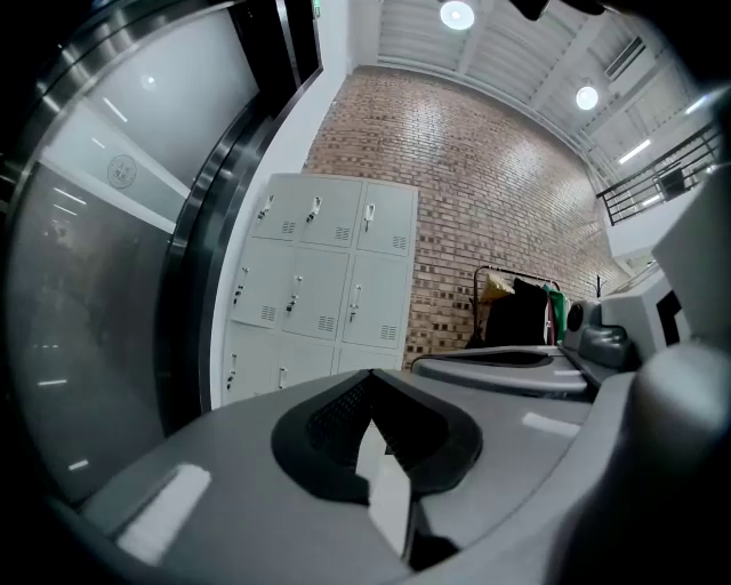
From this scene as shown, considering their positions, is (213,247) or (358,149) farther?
(358,149)

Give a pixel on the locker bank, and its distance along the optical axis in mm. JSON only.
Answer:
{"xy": [324, 286], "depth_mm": 798}

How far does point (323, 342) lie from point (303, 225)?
595mm

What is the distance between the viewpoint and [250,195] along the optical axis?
78.0cm

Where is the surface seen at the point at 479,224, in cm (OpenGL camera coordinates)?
(102.8, 60.6, -135.7)

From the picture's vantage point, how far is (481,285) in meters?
1.187

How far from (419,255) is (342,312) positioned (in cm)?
81.1

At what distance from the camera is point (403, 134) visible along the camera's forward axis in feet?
4.763

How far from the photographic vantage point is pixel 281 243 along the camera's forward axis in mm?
814

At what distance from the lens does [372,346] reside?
0.770 metres

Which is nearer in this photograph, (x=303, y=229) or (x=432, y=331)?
(x=303, y=229)

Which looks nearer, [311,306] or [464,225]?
[311,306]

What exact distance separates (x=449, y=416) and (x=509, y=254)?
1.898 metres

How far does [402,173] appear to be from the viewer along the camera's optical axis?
1377 mm

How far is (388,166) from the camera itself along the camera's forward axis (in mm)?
1380

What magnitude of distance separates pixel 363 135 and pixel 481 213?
1.413 m

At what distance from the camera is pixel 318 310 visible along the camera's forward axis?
30.71 inches

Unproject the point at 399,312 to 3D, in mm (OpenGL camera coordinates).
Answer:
(153, -103, -798)
